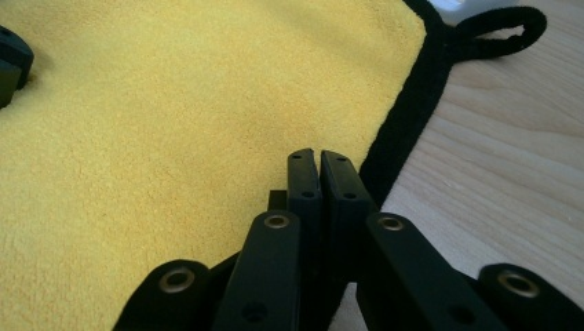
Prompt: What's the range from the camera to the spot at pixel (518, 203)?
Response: I'd say 11.9 cm.

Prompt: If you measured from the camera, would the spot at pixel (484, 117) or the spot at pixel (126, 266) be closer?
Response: Looks like the spot at pixel (126, 266).

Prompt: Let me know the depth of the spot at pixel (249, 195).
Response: Maybe 9.6 cm.

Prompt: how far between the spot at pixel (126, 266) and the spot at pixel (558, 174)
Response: It's about 16.8 cm.

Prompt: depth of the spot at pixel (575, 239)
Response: It's roughly 11.3 cm from the lens.

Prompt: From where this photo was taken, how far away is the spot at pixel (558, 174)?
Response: The camera is 12.7 cm from the spot at pixel (558, 174).

